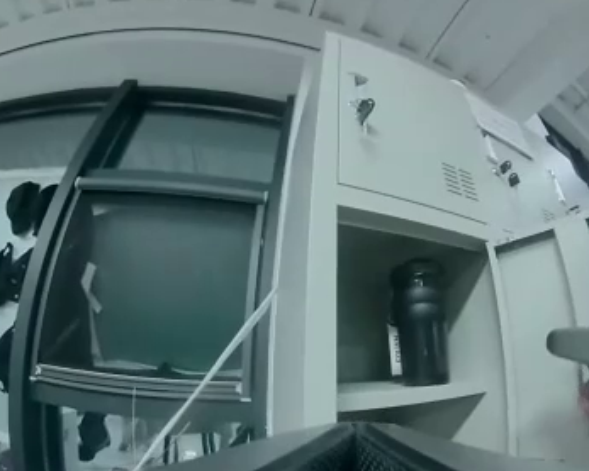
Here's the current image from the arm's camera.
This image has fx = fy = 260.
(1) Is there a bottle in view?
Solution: yes
